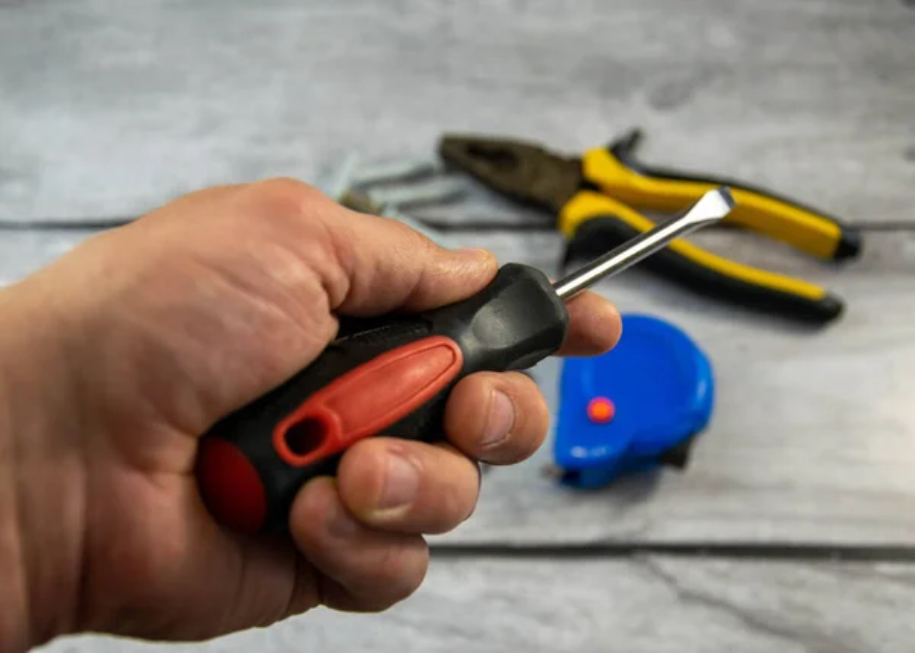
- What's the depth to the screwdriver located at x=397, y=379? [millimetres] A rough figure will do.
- 258 millimeters
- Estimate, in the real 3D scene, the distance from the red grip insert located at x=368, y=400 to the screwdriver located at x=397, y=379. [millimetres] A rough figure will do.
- 8 millimeters
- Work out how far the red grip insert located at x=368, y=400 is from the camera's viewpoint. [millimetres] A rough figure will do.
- 255 millimeters
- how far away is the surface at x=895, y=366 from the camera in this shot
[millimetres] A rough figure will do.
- 387 millimeters
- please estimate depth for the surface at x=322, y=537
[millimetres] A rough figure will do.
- 257 millimeters
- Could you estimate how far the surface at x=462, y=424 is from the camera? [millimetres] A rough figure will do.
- 273 millimeters
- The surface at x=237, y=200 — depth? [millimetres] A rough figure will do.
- 270 millimeters
